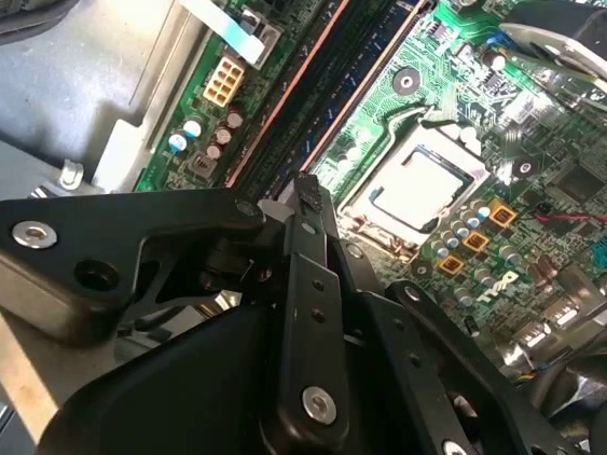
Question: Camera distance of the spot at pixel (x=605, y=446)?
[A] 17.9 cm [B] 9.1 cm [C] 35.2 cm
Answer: [A]

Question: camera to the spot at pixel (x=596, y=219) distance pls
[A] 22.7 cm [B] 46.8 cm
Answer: [A]

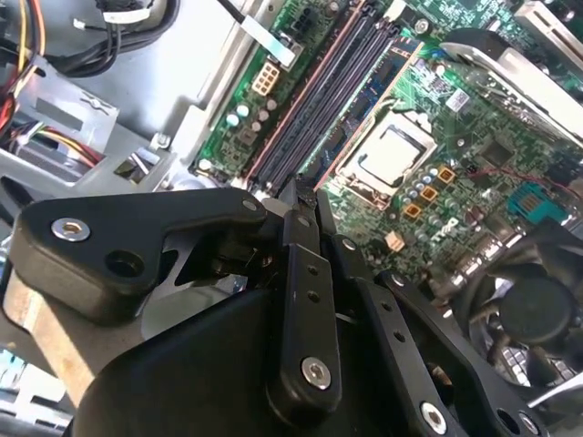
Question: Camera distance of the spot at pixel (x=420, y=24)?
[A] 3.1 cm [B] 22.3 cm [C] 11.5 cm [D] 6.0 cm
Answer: [B]

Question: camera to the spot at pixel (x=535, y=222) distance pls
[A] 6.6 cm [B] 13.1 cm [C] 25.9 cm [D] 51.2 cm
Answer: [C]

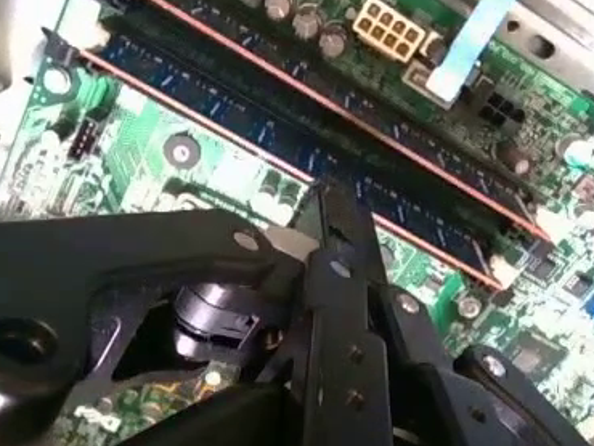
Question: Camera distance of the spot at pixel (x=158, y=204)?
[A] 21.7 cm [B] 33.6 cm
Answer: [A]

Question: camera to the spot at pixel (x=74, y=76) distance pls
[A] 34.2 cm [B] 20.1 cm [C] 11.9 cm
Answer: [B]

